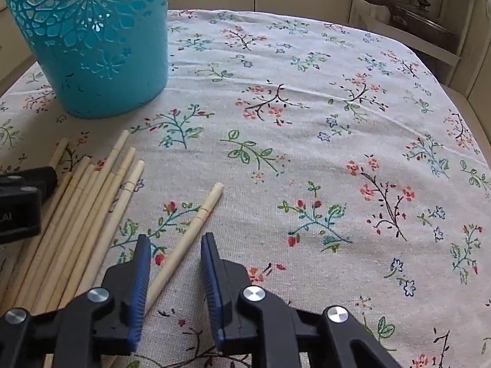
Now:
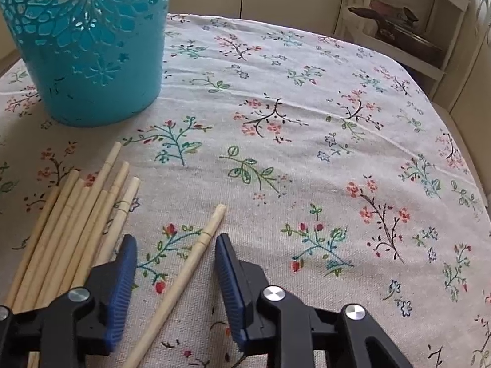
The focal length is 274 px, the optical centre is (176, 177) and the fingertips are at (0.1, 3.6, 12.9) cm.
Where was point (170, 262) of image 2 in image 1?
[169, 236]
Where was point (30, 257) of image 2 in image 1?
[43, 235]
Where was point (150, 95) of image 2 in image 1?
[156, 86]
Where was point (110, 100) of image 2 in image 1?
[117, 92]
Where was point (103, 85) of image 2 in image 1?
[110, 79]
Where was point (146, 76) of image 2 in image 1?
[150, 68]
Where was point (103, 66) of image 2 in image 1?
[108, 61]
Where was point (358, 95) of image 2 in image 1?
[362, 78]
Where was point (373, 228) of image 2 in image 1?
[373, 205]
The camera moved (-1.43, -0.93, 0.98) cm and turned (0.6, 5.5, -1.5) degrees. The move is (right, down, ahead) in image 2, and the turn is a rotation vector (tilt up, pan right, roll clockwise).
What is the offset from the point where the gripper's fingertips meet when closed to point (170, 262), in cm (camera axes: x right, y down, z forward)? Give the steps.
Match in image 1: (169, 236)
Lens distortion: small
With the camera's turn undone = (169, 236) rotated by (-0.6, -5.5, 1.5) degrees = (141, 239)
Disparity in x = 141 − 170 = -29 px
Pixels from centre = 141 − 176 = -35 px
Depth = (focal length × move right − pixels from centre × move ahead) / disparity = (274 × (-1.43) − (-35) × 0.98) / (-29) = (-391.82 − (-34.3)) / (-29) = -357.52 / (-29) = 12.3 cm
Right of the camera = (x − centre x) × depth / focal length = (170 − 176) × 12.3 / 274 = -0.3 cm
Down from the camera = (y − centre y) × depth / focal length = (262 − 177) × 12.3 / 274 = 3.8 cm
Offset = (right, down, depth) − fingertips = (-0.3, 3.8, 12.3) − (0.1, 3.6, 12.9) = (-0.4, 0.2, -0.6) cm
Between the fingers? yes
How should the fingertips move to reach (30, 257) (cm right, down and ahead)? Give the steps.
Match in image 1: (43, 235)
Lens distortion: too large to triangulate
Depth ≈ 12.4 cm
Right of the camera ≈ -7.6 cm
Down from the camera ≈ 4.2 cm
Offset = (right, down, depth) − fingertips = (-7.6, 4.2, 12.4) − (0.1, 3.6, 12.9) = (-7.7, 0.6, -0.5) cm
Between the fingers? no
